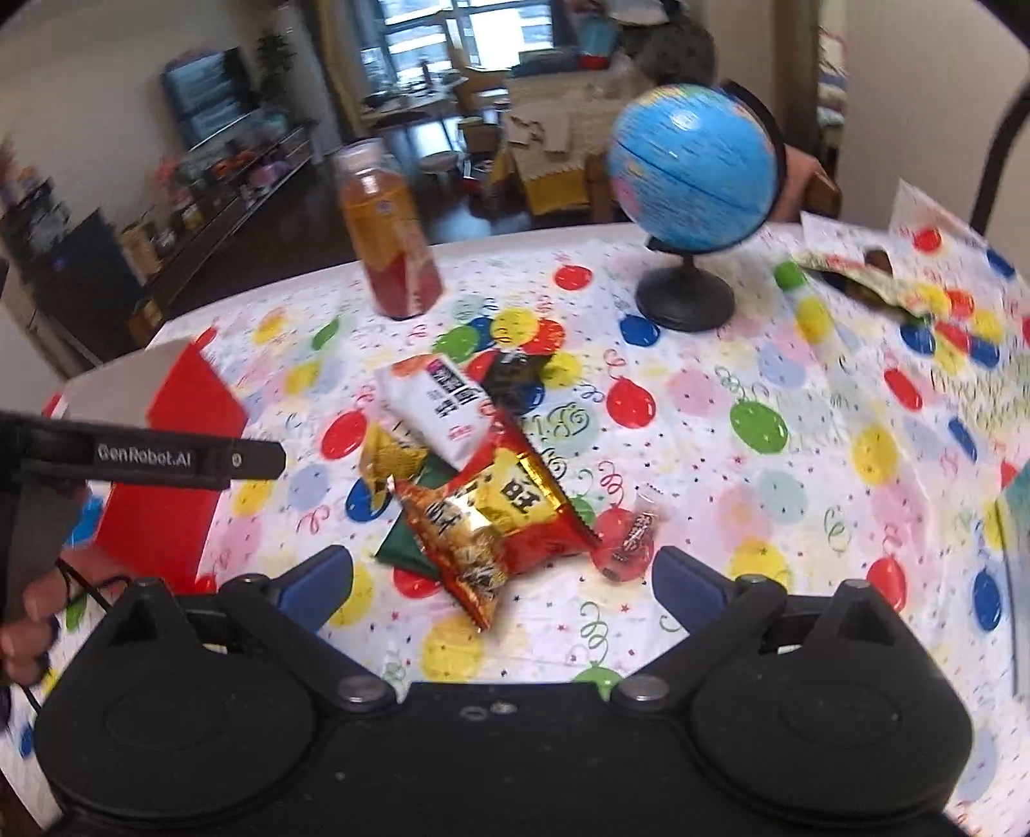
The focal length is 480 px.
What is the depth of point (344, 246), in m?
2.33
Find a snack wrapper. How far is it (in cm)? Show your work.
Pixel: (502, 516)
Endpoints: (432, 561), (552, 475)
Size in the image = √((552 - 432)² + (561 - 475)²) = 148 px
Actual size ≈ 8.4 cm
Distance = focal length × actual size / size in the image = 480 × 8.4 / 148 = 27.2 cm
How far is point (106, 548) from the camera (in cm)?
24.1
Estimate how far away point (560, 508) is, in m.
0.27
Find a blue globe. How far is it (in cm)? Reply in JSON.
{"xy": [692, 161], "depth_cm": 26.9}
